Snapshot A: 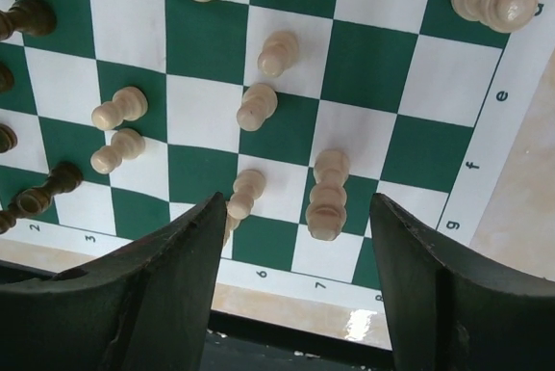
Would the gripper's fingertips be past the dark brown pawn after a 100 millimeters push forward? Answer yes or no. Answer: Yes.
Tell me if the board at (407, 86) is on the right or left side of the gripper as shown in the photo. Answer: Right.
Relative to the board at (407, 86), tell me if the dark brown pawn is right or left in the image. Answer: Left.
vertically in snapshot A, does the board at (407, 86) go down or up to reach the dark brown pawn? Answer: Up.
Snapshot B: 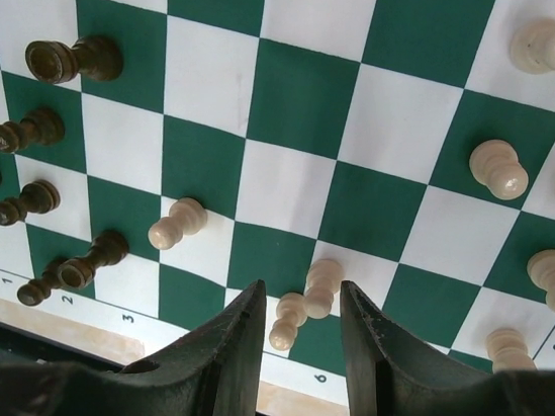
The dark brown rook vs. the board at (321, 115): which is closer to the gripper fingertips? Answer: The board.
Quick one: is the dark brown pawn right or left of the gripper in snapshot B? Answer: Left.
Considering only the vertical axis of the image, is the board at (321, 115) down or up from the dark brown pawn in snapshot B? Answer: Up.
